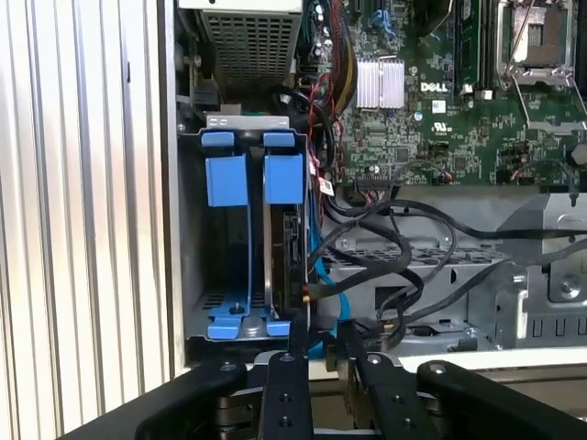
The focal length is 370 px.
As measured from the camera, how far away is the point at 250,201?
0.686 ft

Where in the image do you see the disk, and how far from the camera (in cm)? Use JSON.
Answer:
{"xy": [292, 244], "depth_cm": 20.6}

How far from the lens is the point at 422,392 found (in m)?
0.097

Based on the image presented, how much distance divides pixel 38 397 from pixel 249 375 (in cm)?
35.0

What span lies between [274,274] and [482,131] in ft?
0.876

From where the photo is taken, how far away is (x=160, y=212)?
1.128ft

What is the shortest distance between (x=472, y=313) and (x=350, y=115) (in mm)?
197

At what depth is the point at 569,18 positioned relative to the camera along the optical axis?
348 mm

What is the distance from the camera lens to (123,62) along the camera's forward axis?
0.334 metres

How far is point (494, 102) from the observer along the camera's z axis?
0.348m

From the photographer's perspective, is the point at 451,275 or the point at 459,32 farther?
the point at 459,32

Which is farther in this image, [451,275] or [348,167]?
[348,167]

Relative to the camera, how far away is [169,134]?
18.0 cm

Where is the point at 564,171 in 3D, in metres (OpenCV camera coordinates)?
(0.272, -0.053, 0.360)

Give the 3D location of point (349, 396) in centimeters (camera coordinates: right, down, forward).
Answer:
(1.8, 5.4, 11.4)

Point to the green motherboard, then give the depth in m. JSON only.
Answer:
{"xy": [413, 137], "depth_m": 0.342}

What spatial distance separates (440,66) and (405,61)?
0.034 metres

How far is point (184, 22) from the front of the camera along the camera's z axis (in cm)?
19.1
